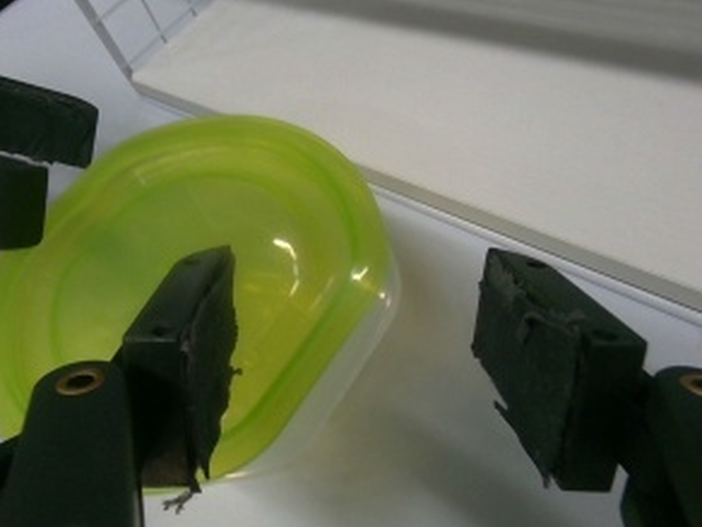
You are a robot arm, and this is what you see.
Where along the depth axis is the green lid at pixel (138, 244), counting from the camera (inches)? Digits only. 5.2
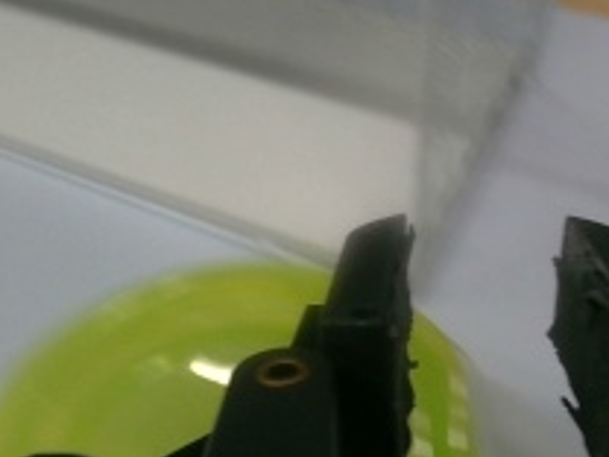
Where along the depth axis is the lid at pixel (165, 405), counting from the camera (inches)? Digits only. 8.3
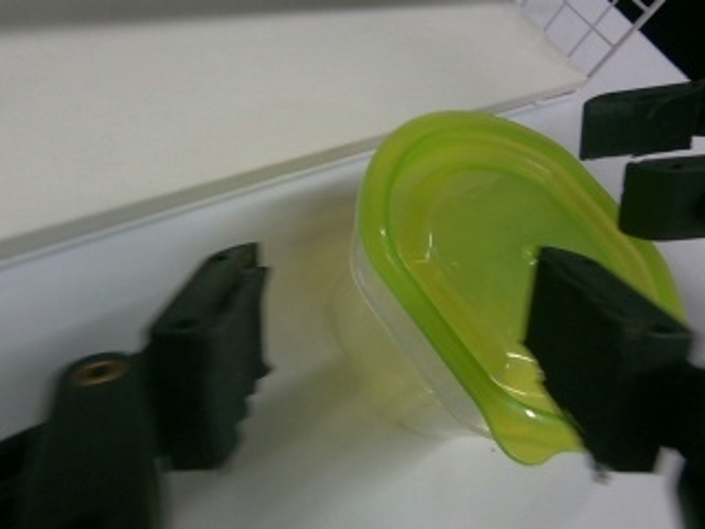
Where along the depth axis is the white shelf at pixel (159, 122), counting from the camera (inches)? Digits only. 6.4
